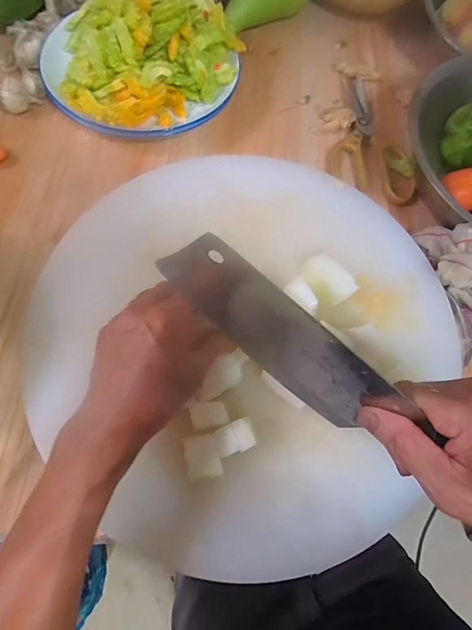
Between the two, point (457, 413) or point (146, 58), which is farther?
point (146, 58)

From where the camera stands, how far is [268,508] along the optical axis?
12.31 inches

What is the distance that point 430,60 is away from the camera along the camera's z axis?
1.861 feet

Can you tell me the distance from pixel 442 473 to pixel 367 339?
0.535 feet

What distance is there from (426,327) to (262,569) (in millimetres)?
268

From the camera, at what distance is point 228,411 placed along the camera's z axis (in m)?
0.337

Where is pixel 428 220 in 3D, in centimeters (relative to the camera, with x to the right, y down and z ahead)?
(23.9, -11.7, 46.2)

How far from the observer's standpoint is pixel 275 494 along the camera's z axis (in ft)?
1.042

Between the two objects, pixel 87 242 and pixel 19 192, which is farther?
pixel 19 192

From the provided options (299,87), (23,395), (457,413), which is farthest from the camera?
(299,87)

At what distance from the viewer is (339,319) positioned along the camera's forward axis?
376 mm

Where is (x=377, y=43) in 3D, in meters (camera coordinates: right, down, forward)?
(0.221, -0.425, 0.584)

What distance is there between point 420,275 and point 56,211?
0.418 m

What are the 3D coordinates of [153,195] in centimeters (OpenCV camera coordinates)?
(-9.1, -13.2, 41.1)

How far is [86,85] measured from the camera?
461 mm

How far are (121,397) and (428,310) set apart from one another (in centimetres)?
31.1

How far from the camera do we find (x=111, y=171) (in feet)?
1.547

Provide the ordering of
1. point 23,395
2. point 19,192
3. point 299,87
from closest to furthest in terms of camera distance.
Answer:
1. point 23,395
2. point 19,192
3. point 299,87

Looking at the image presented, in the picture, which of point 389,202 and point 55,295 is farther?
point 389,202

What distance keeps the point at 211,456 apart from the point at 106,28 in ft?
1.657

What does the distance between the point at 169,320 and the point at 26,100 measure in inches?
16.85

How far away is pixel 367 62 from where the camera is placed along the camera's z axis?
0.575 meters

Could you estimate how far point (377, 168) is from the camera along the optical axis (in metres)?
0.487
